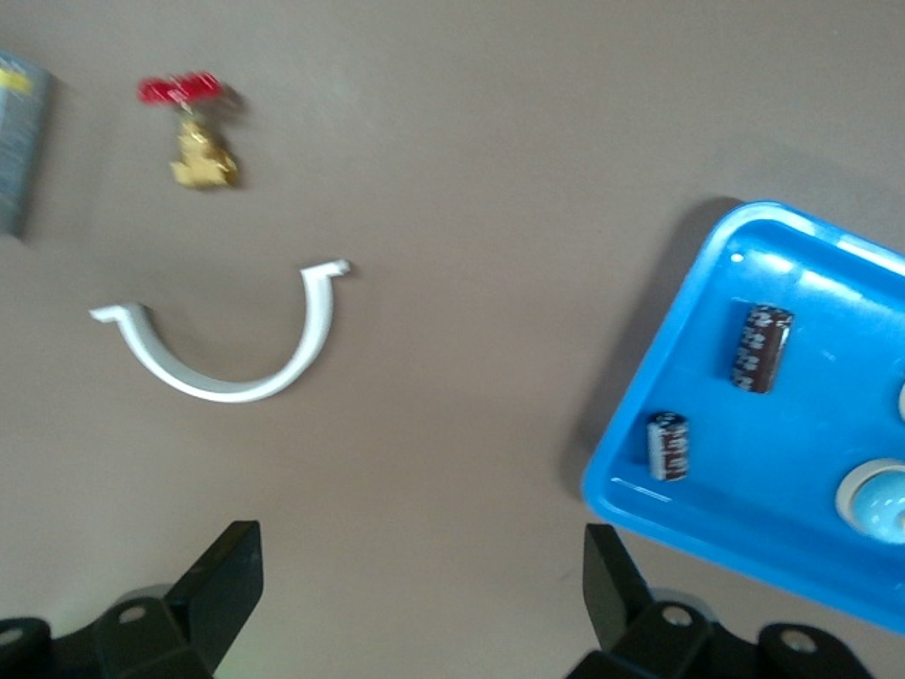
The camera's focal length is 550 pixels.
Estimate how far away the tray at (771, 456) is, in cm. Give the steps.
True size ≈ 26.8 cm
Edges: (738, 571), (863, 239)
Size in the image = √((863 - 738)² + (571 - 239)²) = 355 px
Distance from the camera = focal length · true size / size in the image = 550 · 26.8 / 355 = 41.5 cm
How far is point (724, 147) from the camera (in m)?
0.385
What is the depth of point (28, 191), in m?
0.421
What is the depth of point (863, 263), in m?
0.375
